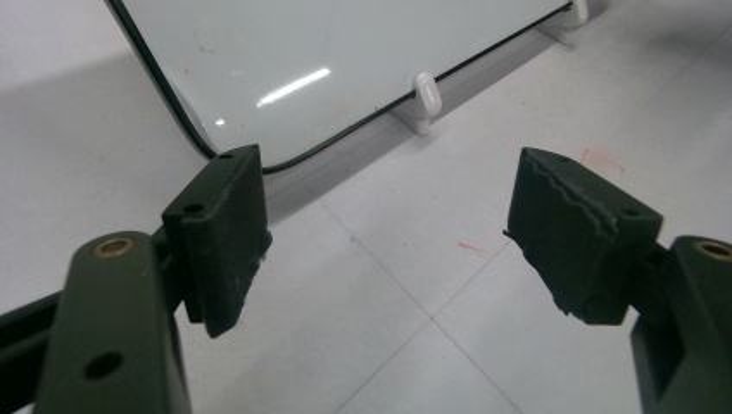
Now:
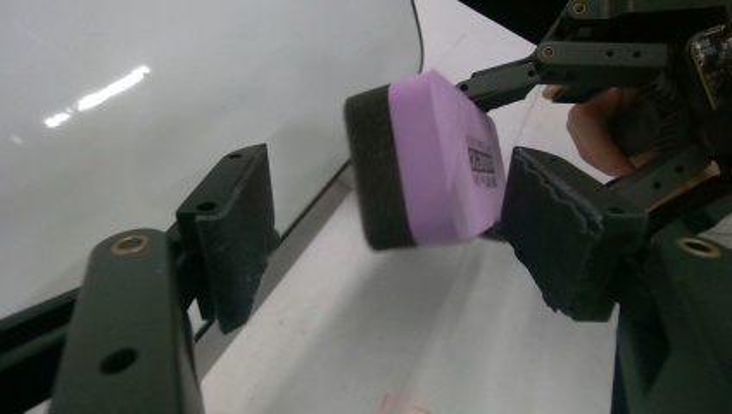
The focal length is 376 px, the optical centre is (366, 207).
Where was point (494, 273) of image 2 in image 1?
[686, 114]
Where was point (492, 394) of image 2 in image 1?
[680, 177]
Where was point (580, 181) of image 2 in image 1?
on the gripper
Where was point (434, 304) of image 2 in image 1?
[627, 117]
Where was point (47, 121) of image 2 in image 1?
out of view
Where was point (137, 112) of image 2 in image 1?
out of view
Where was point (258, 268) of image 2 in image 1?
on the gripper
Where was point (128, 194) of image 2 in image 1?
out of view
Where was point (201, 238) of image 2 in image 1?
on the gripper
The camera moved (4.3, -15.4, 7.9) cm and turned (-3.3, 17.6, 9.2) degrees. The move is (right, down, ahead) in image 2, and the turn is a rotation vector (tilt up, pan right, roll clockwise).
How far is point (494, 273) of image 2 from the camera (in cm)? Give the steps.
In image 1: (686, 114)
Lens distortion: small
Without the rotation = (686, 114) rotated by (3.3, -17.6, -9.2) degrees = (512, 75)
Shift in y = 75 - 273 = -198 px
Pixels from centre = 75 - 207 = -132 px
Depth = (focal length × move down - pixels from centre × move ahead) / shift = (376 × (-15.4) - (-132) × 7.9) / (-198) = (-5790.4 - (-1042.8)) / (-198) = -4747.6 / (-198) = 24.0 cm
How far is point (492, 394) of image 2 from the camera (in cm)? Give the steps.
In image 1: (680, 177)
Lens distortion: small
Without the rotation = (680, 177) rotated by (3.3, -17.6, -9.2) degrees = (514, 128)
Shift in y = 128 - 394 = -266 px
Pixels from centre = 128 - 207 = -79 px
Depth = (focal length × move down - pixels from centre × move ahead) / shift = (376 × (-15.4) - (-79) × 7.9) / (-266) = (-5790.4 - (-624.1)) / (-266) = -5166.3 / (-266) = 19.4 cm
